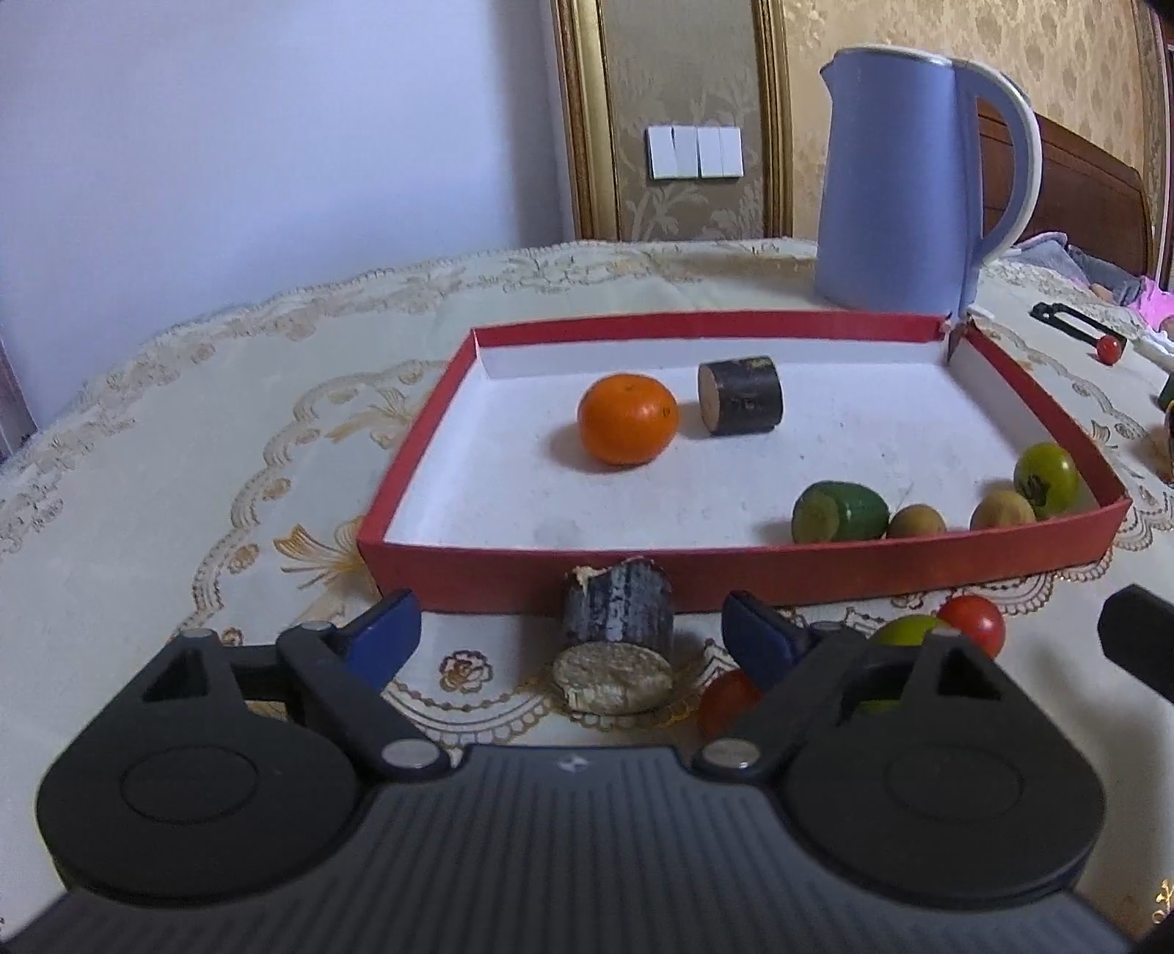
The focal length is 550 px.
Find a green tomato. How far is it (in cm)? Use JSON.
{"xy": [1033, 478], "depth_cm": 17.6}
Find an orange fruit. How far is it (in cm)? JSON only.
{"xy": [629, 415], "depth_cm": 22.8}
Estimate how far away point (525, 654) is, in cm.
17.0
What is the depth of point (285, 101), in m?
0.658
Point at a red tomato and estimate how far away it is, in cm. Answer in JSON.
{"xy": [972, 614], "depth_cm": 13.2}
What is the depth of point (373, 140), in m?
0.741
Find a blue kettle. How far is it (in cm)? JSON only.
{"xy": [902, 243], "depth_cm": 34.4}
